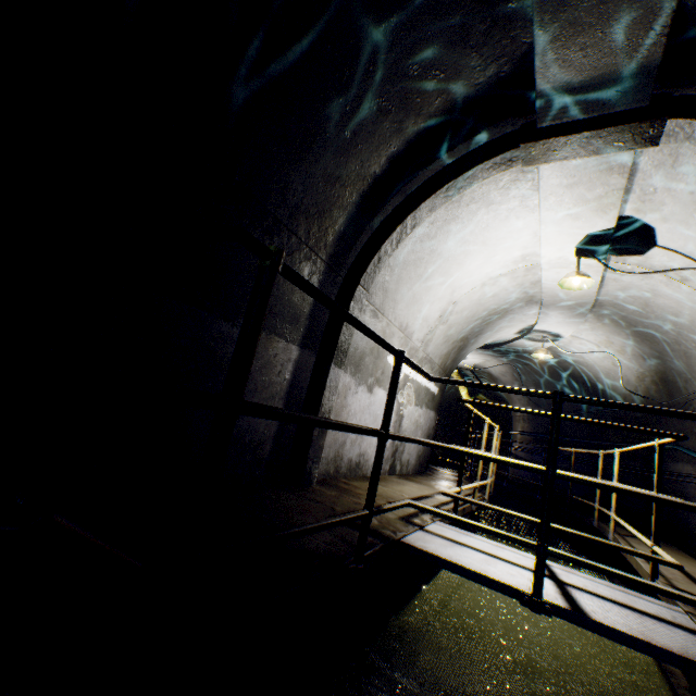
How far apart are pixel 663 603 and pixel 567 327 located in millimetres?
6142

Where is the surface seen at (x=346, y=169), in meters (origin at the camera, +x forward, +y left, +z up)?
(3.19, 0.01, 1.64)

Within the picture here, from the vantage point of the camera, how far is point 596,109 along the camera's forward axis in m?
2.96

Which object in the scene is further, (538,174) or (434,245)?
(434,245)

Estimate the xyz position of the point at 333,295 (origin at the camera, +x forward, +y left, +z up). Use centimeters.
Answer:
(385, 16, 58)

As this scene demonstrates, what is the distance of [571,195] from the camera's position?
3.95 m

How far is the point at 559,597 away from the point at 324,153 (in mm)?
3651

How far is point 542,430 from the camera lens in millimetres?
11047

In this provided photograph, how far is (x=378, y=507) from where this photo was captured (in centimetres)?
216

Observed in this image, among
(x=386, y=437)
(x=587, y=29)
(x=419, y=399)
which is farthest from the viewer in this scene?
(x=419, y=399)

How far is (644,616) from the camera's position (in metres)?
2.20

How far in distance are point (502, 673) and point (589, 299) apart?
572 centimetres

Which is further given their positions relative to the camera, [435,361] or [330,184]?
[435,361]

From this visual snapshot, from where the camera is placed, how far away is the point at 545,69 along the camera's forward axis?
2.75 metres

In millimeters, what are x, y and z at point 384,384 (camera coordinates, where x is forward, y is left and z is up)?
(5344, -559, -559)

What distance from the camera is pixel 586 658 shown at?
347 cm

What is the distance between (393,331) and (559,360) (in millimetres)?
6859

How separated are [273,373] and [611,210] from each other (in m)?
4.25

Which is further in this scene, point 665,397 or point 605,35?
point 665,397

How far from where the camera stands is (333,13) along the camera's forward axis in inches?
91.4

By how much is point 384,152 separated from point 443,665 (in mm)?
4477

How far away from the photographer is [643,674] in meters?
3.16

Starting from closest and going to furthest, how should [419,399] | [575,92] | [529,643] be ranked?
[575,92], [529,643], [419,399]
